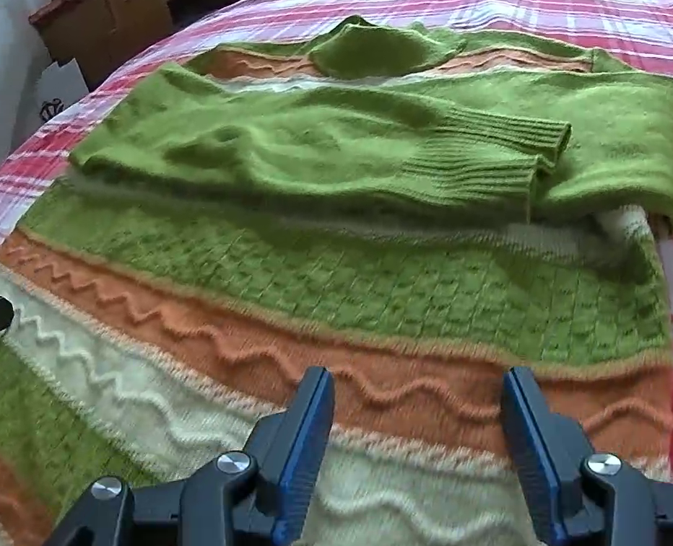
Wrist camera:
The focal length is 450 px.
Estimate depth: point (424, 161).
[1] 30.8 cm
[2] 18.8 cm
[2]
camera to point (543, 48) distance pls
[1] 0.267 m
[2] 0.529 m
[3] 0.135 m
[1]
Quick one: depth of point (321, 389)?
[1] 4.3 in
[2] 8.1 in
[1]
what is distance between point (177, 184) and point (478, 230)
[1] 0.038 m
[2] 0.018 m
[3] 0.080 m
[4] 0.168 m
[4]
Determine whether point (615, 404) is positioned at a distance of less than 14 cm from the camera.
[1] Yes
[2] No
[1]
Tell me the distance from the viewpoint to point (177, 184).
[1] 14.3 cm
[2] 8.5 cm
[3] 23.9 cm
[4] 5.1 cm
[3]
